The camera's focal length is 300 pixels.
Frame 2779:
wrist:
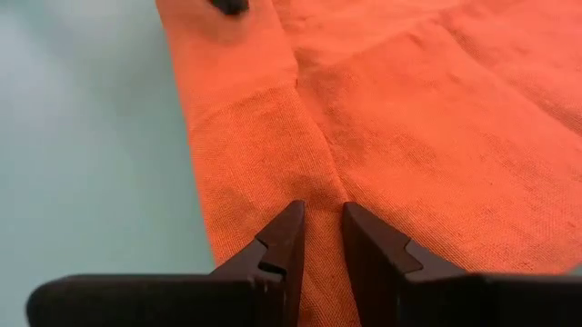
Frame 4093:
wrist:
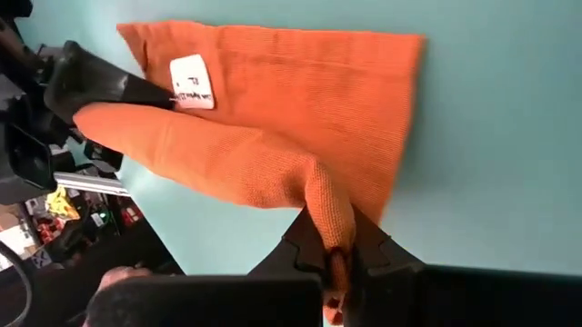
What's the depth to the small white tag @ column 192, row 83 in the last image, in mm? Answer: 214 millimeters.
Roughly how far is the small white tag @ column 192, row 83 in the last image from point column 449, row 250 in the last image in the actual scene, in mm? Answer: 193 millimeters.
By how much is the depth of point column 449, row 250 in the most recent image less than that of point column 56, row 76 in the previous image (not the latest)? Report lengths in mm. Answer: 50 millimeters.
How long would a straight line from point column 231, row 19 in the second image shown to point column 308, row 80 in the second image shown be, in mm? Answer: 71 millimeters.
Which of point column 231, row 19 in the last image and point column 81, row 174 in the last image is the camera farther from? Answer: Point column 81, row 174 in the last image.
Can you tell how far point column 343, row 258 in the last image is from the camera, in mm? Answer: 76 millimeters.
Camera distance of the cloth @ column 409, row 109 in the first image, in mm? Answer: 140 millimeters.
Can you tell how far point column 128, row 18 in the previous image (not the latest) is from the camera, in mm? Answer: 211 millimeters.
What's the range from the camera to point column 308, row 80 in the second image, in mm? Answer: 151 millimeters.
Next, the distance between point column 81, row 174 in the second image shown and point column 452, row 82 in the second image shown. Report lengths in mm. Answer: 652 millimeters.
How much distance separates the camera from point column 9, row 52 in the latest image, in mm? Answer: 214 millimeters.
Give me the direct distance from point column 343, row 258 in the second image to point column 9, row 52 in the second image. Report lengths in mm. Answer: 281 millimeters.
